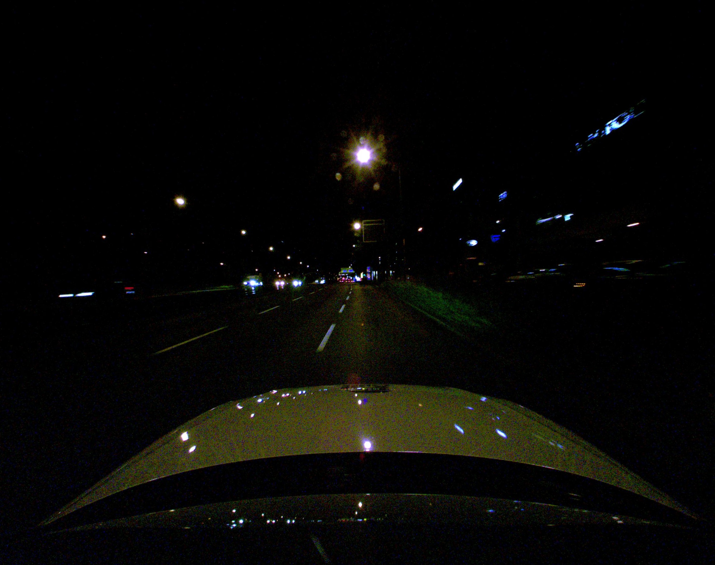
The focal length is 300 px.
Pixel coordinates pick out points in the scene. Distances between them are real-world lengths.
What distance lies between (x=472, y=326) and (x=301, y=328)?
15.1ft

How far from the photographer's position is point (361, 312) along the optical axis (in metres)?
11.9

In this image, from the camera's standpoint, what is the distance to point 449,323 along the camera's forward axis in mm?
8227

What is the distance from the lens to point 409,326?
8581mm

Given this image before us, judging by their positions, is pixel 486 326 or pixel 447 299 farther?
pixel 447 299

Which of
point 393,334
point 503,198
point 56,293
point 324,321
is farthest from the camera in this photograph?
point 56,293

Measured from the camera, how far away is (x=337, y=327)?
28.5 ft

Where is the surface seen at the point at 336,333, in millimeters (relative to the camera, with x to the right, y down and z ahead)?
(-531, 1299, 7673)

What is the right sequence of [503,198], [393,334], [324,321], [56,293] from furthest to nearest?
1. [56,293]
2. [324,321]
3. [393,334]
4. [503,198]

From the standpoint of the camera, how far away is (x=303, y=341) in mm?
6922

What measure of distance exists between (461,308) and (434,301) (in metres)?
2.47

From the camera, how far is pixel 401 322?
9277 mm

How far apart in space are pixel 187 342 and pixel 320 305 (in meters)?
8.14

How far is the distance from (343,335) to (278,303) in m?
9.18

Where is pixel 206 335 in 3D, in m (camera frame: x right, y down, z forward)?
(-3.82, 1.33, 7.62)

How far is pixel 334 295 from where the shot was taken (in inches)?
902

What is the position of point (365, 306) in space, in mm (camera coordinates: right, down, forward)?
(385, 1121, 14233)

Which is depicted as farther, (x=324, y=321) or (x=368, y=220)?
(x=368, y=220)

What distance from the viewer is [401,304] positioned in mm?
14675

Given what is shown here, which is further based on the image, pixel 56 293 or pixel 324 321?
pixel 56 293

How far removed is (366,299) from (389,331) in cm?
1060

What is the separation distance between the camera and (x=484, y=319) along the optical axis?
21.4 feet

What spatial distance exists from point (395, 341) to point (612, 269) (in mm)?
11089
